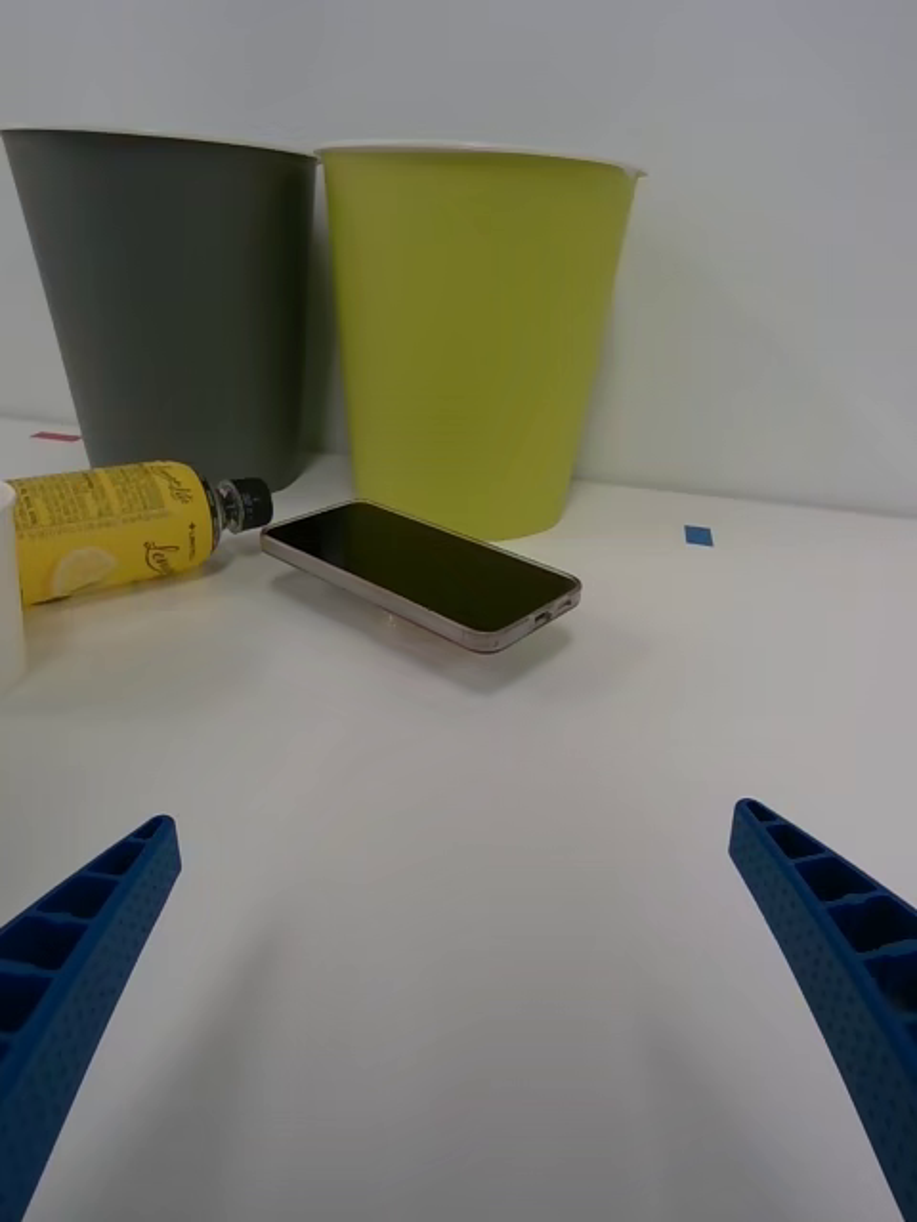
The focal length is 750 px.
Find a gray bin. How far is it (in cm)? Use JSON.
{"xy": [170, 298], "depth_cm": 46.8}
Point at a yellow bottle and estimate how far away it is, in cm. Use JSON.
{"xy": [62, 537], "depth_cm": 37.2}
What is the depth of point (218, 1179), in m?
0.17
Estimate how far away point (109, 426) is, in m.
0.52
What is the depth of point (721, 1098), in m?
0.19
